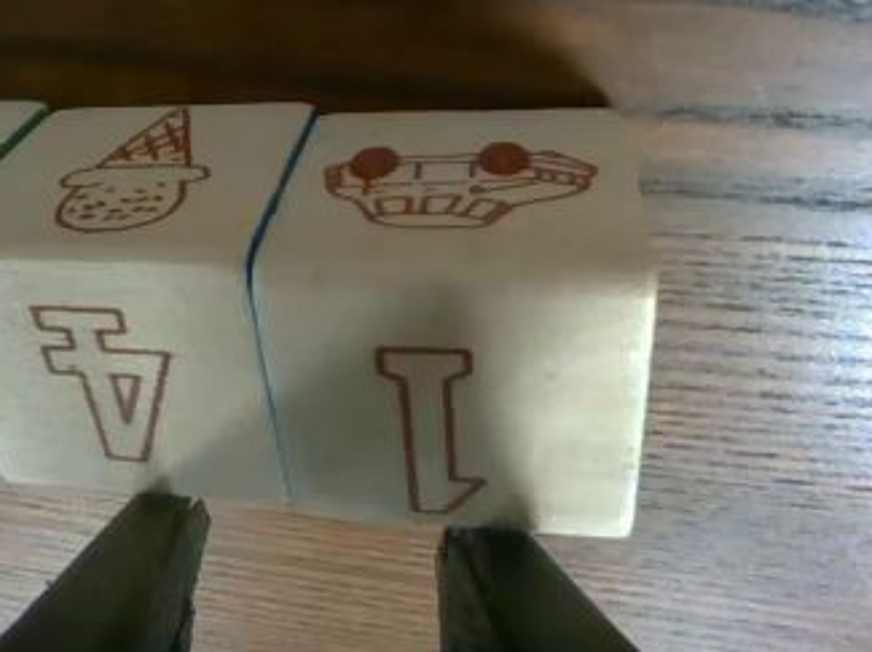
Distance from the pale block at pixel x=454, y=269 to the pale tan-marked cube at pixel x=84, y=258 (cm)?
It comes to 3.0 centimetres.
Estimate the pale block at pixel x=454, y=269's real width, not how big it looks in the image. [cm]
Somewhere near 3.0 centimetres.
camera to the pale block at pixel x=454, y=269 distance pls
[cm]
6.5 centimetres from the camera.
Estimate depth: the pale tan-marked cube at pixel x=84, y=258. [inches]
Approximately 2.8 inches.
